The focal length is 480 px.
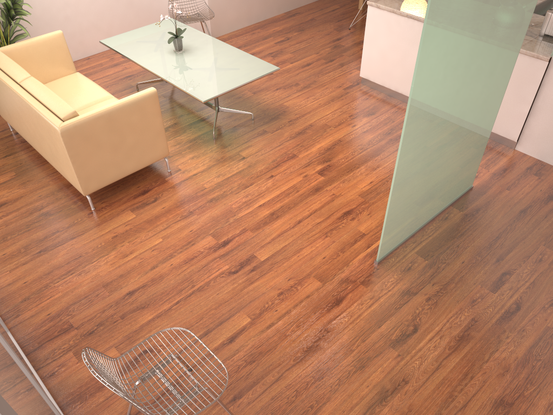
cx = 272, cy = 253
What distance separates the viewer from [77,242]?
12.5ft

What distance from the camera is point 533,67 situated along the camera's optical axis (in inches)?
160

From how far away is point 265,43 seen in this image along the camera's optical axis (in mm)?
6401

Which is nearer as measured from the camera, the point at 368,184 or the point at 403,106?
the point at 368,184

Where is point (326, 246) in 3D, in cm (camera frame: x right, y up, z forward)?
(42, 6, 372)

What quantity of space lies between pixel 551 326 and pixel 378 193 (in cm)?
169

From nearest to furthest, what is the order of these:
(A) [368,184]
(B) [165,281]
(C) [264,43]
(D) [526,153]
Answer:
1. (B) [165,281]
2. (A) [368,184]
3. (D) [526,153]
4. (C) [264,43]

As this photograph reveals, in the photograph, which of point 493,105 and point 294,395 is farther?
point 493,105

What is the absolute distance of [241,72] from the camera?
4587 mm

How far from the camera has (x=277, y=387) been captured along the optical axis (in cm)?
289

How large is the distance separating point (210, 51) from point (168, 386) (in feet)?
12.2

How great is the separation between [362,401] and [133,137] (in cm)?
274

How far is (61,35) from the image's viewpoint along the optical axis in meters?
4.77

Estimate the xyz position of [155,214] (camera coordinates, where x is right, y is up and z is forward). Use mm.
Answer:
(-987, 328, 4012)

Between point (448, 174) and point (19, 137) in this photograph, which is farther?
point (19, 137)

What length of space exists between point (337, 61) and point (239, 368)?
4442 millimetres

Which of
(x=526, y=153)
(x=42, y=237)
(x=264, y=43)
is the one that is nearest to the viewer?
(x=42, y=237)

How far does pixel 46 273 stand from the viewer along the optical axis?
11.7 feet

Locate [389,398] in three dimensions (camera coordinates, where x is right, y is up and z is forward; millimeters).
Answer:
(690, -857, 2824)

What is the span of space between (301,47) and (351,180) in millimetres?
2885

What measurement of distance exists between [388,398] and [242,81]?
3.10 meters

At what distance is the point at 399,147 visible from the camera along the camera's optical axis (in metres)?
2.85

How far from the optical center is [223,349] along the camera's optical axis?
3.08 m
